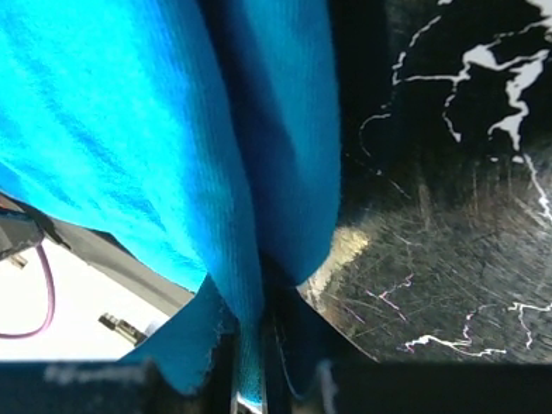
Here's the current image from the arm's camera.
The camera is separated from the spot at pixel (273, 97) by 80 millimeters.
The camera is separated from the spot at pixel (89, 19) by 83 millimeters.
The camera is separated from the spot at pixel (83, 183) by 146 millimeters.
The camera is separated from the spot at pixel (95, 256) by 406 millimeters.
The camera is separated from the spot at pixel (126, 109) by 97 millimeters.
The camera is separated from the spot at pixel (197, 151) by 86 millimeters.
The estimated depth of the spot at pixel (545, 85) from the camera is 65 millimeters.
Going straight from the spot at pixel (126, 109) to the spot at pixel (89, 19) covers 18 millimeters.
